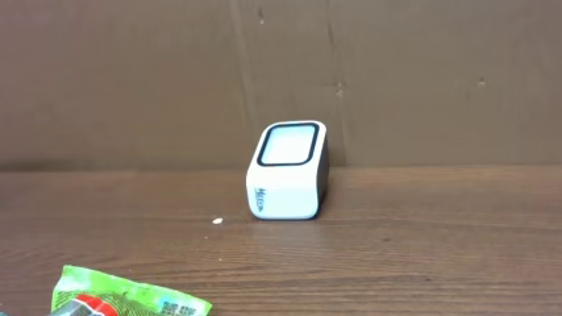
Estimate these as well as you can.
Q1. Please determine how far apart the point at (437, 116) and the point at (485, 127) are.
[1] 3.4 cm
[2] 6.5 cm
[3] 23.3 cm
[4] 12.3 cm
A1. 2

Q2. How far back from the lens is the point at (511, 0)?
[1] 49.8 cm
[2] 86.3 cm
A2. 1

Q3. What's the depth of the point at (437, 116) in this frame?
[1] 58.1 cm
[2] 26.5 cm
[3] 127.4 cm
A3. 1

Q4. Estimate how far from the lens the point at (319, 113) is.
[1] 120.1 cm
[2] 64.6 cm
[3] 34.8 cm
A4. 2

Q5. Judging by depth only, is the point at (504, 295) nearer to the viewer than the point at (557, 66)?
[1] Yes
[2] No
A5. 1

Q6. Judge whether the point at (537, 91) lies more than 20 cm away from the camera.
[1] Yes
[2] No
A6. 1

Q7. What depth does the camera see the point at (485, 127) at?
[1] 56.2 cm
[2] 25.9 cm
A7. 1

